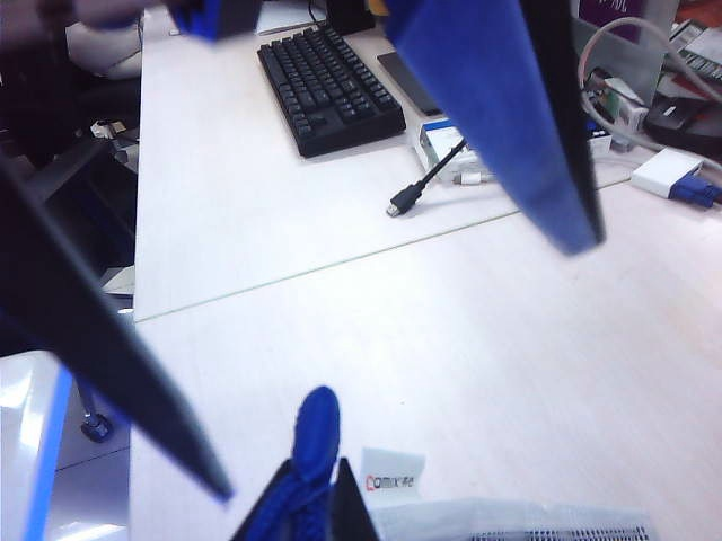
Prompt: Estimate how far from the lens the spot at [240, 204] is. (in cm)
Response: 57cm

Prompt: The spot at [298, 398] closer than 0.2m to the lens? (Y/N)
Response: N

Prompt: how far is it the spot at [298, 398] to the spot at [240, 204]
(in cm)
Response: 28cm

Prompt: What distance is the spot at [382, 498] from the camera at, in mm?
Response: 306mm

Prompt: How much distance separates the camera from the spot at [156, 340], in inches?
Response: 17in

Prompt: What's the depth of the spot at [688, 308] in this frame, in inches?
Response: 15in

